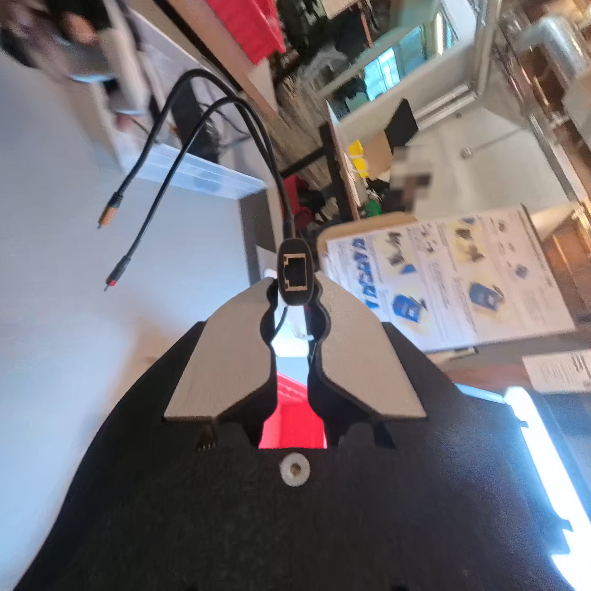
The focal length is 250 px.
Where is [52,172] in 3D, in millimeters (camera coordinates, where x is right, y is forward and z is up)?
(-300, 306, 151)

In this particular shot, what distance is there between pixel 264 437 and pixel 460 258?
0.543 meters

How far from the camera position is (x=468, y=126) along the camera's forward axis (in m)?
4.186

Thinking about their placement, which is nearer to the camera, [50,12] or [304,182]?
[50,12]

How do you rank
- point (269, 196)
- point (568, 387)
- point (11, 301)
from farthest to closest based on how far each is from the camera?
point (568, 387)
point (269, 196)
point (11, 301)

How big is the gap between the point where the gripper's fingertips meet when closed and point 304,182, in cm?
247.3

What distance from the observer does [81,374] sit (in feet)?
0.909

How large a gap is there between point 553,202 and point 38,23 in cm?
521.1

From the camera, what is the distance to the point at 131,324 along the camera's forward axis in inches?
13.16

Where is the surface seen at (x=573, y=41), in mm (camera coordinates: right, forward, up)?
(2663, 2377, 2439)

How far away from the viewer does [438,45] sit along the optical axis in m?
4.261

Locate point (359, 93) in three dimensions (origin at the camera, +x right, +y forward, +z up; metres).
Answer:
(1.280, 4.947, 4.031)

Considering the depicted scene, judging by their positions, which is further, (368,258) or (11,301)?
(368,258)

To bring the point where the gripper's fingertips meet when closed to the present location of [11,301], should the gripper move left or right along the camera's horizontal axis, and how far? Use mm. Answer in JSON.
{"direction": "left", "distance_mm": 282}

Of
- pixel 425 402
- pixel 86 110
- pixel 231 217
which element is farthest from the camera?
pixel 231 217

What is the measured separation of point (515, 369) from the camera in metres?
2.063

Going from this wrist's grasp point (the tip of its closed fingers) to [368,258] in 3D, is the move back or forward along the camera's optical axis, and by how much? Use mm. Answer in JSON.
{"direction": "forward", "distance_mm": 414}

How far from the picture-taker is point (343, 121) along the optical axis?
185.66 inches

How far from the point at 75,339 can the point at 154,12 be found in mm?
729

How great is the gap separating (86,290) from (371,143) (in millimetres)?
2336

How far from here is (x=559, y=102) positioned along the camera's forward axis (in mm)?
2926

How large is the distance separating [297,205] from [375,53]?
4.340m

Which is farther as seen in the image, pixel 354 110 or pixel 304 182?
pixel 354 110

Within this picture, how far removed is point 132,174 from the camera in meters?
0.286

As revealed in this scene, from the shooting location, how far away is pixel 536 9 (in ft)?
10.849

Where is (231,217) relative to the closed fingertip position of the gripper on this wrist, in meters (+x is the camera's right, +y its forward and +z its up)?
(-0.149, 0.435, 0.174)

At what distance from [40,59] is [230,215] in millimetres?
364
